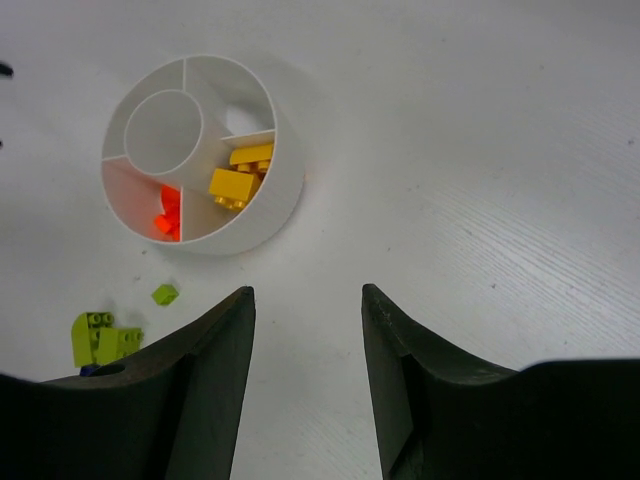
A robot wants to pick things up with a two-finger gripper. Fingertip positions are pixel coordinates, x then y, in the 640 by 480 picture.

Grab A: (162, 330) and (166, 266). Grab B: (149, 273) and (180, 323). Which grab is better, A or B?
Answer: B

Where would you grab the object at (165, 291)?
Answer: [[158, 280], [178, 309]]

